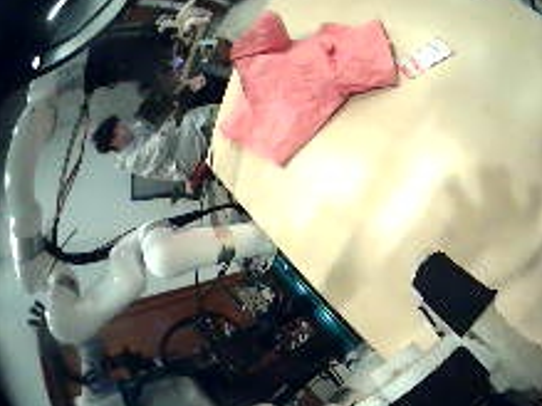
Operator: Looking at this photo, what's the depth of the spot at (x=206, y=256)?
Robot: 410 mm
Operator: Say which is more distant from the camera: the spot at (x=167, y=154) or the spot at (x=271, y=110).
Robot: The spot at (x=167, y=154)
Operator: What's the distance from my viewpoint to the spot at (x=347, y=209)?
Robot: 297 mm
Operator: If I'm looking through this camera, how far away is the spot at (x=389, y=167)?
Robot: 240 mm
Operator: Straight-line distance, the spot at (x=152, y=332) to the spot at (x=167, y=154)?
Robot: 1368 mm
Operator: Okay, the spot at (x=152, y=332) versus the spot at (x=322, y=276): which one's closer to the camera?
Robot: The spot at (x=322, y=276)
